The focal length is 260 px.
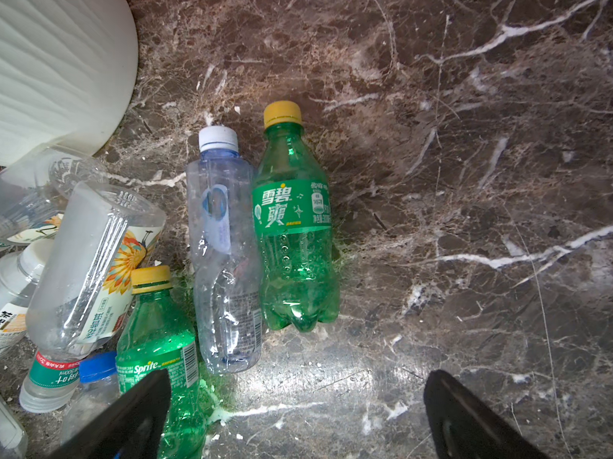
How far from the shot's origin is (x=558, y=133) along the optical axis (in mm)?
213

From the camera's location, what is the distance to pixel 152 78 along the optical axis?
265 mm

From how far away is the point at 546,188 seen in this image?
0.212 m

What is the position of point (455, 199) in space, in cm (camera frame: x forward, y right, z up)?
(22.1, 12.3, 2.3)

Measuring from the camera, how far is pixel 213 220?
0.193 m

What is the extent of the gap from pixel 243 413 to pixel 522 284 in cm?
26.2

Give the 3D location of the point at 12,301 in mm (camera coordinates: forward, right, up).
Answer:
(217, -265, -60)

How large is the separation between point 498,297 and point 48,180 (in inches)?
14.95

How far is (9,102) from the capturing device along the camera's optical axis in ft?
0.601

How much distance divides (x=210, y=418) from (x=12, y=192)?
0.256 metres

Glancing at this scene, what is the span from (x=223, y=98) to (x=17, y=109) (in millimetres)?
158

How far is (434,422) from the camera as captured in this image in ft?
0.293

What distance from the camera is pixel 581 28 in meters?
0.214

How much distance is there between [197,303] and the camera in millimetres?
197

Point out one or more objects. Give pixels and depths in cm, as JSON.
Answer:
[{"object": "green bottle", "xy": [295, 238], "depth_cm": 17.8}]

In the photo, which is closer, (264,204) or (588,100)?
(264,204)
